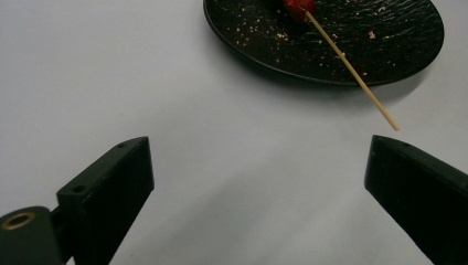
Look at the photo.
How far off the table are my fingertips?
40 mm
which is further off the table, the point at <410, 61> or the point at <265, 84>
the point at <410, 61>
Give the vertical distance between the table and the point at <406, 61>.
20 mm
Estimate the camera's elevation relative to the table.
140 mm
